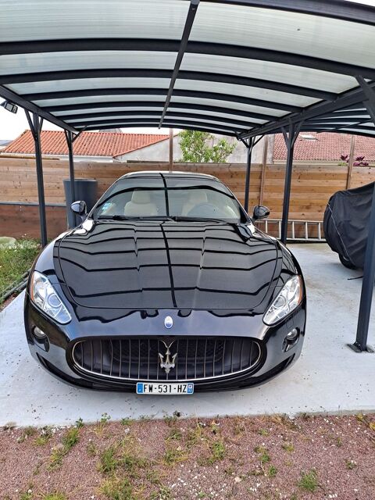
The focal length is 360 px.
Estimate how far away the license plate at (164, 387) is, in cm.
177.4
